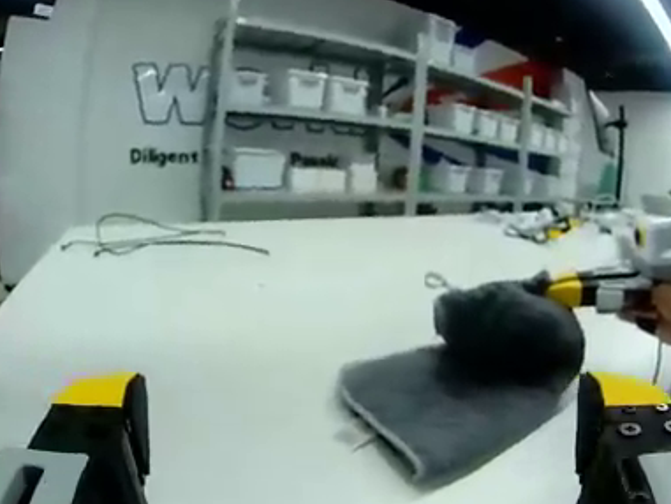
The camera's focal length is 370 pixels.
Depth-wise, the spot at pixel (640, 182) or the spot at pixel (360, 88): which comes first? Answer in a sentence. Checking the spot at pixel (640, 182) against the spot at pixel (360, 88), the one with less depth is the spot at pixel (360, 88).
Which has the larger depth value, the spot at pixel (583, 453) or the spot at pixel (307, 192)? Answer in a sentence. Checking the spot at pixel (583, 453) against the spot at pixel (307, 192), the farther from the camera turns out to be the spot at pixel (307, 192).
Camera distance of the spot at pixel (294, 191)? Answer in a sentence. The z-distance from the camera to the spot at pixel (294, 191) is 2.65 m.
